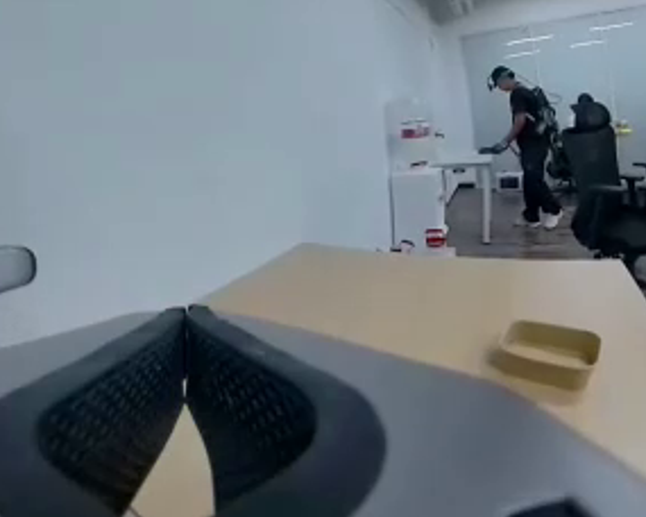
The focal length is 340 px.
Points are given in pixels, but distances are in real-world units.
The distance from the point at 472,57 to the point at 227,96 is 4.781 m.
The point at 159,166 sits 0.694 m from the camera.
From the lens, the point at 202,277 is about 0.876 m away.
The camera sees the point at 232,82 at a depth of 0.864 m.
